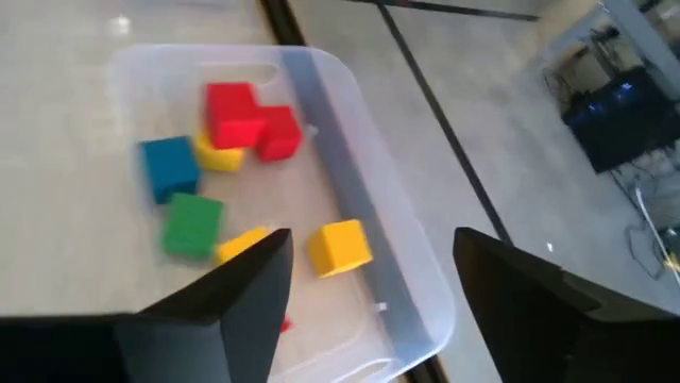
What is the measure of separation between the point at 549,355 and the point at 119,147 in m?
0.26

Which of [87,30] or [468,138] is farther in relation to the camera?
[468,138]

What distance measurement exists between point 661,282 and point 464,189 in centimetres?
135.6

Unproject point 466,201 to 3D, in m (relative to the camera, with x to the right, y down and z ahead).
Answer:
(0.571, 0.047, 1.535)

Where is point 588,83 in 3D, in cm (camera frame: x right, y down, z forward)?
(171.9, -74.0, 235.3)

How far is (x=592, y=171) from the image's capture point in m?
2.09

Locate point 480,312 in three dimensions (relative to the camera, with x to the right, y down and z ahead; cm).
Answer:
(3.8, 3.3, 9.2)

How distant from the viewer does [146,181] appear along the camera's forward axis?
231mm

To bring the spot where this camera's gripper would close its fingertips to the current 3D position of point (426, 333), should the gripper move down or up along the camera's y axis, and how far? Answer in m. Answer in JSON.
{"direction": "down", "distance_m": 0.062}

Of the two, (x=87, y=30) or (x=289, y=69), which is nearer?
(x=289, y=69)

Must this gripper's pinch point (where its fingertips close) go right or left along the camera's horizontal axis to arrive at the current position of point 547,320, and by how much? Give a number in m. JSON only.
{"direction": "right", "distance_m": 0.030}

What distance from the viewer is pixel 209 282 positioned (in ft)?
0.23

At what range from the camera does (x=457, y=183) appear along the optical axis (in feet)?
5.12

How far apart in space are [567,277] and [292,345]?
0.628 ft

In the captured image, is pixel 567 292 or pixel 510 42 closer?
pixel 567 292

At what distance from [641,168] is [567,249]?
37.55 inches

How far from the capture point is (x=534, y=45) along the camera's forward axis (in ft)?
8.35

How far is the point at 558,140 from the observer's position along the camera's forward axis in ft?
6.86

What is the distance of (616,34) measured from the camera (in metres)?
2.17

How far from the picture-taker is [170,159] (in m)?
0.21

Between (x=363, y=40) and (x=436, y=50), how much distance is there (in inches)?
19.28

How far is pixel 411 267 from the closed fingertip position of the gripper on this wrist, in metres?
0.12

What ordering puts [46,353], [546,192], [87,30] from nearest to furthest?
[46,353]
[87,30]
[546,192]

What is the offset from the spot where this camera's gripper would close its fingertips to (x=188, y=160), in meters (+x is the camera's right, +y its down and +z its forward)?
(-0.104, -0.038, 0.104)

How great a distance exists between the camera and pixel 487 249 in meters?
0.09

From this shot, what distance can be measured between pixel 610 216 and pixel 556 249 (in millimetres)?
619

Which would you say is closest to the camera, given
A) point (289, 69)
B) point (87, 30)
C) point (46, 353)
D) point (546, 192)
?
point (46, 353)
